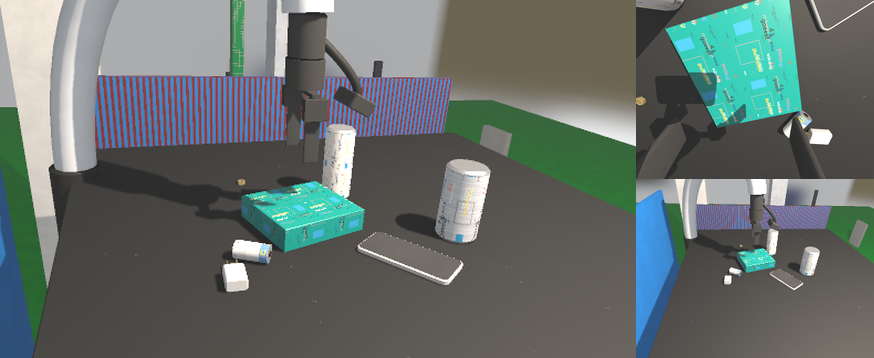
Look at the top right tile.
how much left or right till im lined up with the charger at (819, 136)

right by 13.5 cm

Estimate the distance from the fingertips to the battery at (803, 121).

15.7 cm

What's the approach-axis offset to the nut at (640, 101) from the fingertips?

11.5 cm

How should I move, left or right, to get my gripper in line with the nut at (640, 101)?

left

